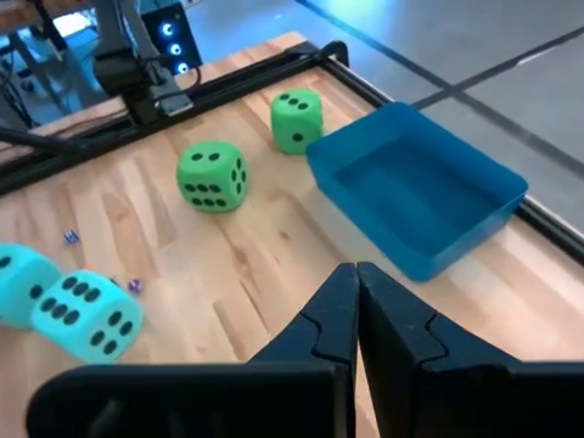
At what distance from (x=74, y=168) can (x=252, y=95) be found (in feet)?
1.172

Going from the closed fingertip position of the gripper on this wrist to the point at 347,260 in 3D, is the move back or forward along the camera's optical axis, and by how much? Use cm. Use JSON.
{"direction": "forward", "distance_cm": 40.9}

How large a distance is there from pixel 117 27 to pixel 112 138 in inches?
7.51

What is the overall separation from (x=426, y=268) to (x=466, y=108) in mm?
1858

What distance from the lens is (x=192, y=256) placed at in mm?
566

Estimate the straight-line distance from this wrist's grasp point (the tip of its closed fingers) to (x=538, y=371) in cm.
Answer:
7.5

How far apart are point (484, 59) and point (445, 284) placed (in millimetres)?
2314

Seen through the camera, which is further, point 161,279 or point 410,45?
point 410,45

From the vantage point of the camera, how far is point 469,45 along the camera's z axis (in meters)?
2.403

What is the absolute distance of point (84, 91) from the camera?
93.43 inches

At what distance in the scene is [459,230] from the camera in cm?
51.0

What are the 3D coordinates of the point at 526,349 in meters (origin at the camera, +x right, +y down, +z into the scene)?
(0.252, 0.141, 0.404)

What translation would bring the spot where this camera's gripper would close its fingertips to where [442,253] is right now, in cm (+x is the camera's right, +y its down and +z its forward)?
(15.2, 2.2, 33.0)

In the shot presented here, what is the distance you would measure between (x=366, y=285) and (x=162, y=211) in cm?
58.9

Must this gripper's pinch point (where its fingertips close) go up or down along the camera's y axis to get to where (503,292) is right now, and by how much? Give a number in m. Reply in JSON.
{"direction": "down", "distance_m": 0.070}

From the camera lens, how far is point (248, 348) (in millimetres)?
464

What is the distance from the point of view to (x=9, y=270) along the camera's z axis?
1.620 ft

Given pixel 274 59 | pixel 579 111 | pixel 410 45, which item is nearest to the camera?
pixel 274 59

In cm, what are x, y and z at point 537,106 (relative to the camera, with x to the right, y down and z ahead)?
(127.1, -58.4, 193.7)

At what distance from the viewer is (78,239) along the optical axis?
24.60 inches

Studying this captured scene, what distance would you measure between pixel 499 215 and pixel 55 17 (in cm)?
170.1

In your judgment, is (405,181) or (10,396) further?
(405,181)

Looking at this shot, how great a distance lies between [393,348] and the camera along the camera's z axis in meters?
0.068

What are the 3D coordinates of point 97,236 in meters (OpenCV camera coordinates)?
(-0.291, 0.027, 0.622)

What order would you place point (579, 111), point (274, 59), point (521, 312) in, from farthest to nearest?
point (579, 111), point (274, 59), point (521, 312)

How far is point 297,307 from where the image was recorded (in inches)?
19.15

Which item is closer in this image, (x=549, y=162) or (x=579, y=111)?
(x=549, y=162)
